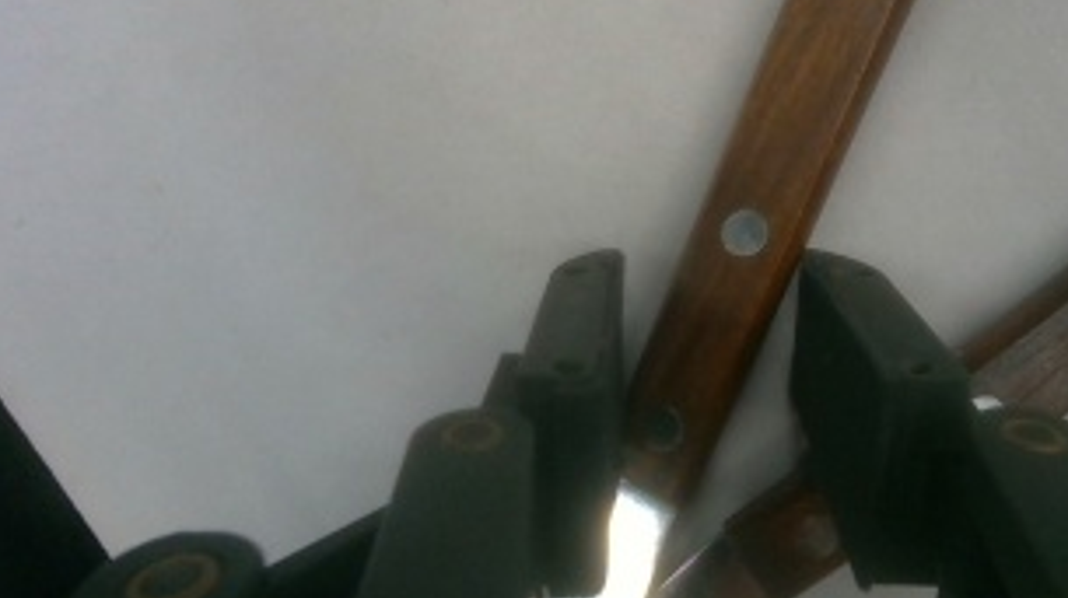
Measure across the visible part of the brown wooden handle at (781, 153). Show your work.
True size: about 1.2 cm
Opposite edges: (735, 133), (832, 175)
Apparent size = sqrt((832 - 735)^2 + (175 - 133)^2) = 106 px
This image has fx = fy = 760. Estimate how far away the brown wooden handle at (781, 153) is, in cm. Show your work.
Depth = focal length * true size / apparent size = 760 * 1.2 / 106 = 8.6 cm
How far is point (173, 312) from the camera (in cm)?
11.5
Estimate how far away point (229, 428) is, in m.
0.12
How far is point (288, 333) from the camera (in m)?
0.12
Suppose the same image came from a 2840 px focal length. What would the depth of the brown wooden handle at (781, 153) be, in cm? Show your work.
Depth = focal length * true size / apparent size = 2840 * 1.2 / 106 = 32.2 cm
